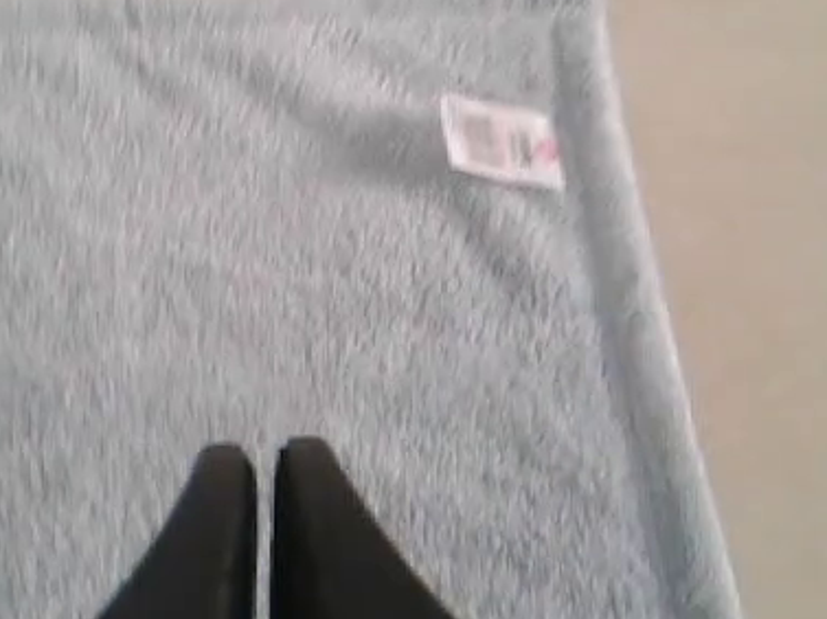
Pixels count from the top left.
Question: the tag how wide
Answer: 42 millimeters

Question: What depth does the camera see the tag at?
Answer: 382 millimeters

